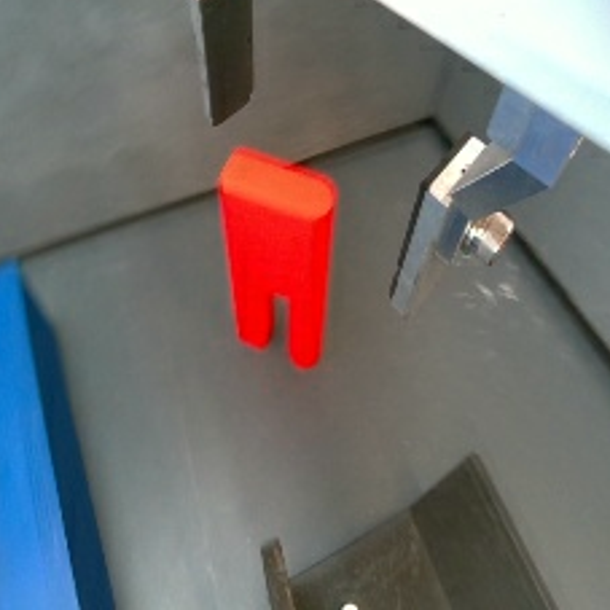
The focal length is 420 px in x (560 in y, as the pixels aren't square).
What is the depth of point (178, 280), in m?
0.291
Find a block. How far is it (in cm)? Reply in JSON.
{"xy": [278, 216], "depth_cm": 18.8}
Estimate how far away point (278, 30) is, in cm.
31.9
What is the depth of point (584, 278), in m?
0.265
